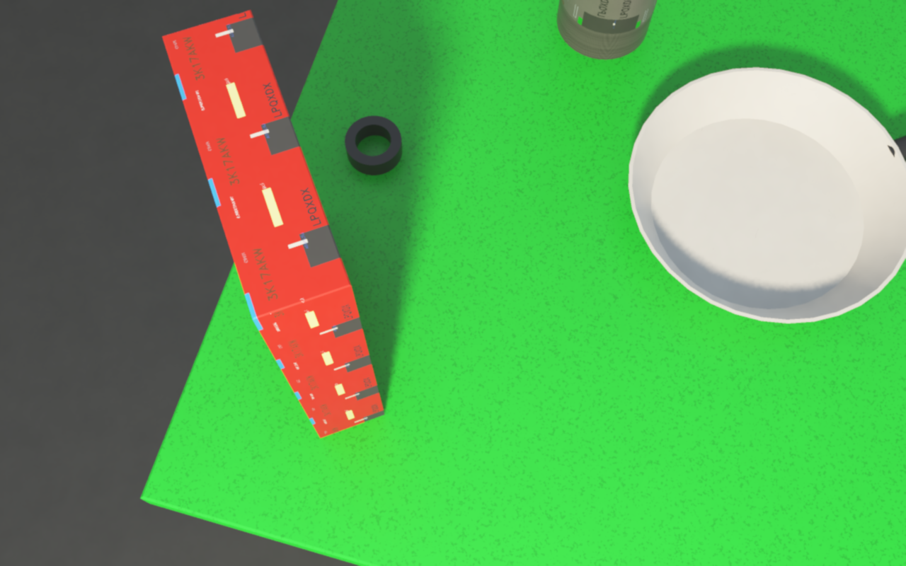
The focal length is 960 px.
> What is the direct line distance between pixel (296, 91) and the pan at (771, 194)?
1261 millimetres.
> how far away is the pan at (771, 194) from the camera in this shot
852 millimetres.
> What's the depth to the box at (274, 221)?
529 millimetres.
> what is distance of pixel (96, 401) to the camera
1685 millimetres.
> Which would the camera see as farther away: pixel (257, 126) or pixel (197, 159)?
Pixel (197, 159).
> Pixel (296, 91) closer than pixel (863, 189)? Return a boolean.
False
